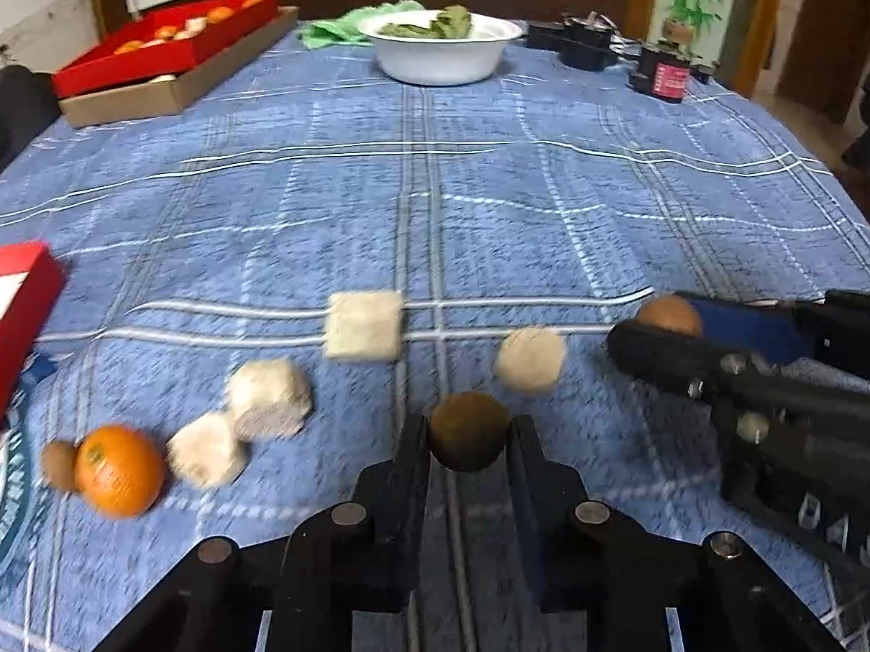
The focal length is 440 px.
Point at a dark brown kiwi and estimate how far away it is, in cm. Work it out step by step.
Location: (469, 430)
Endpoints: (428, 432), (509, 432)
Apparent size = 509 - 428 = 81 px
Physical size ~ 2.1 cm
Depth = focal length * physical size / apparent size = 440 * 2.1 / 81 = 11.4 cm
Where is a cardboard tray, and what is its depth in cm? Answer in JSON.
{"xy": [147, 99], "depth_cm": 32.4}
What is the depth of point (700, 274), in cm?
20.8
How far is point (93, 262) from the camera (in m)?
0.20
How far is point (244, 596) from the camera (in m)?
0.06
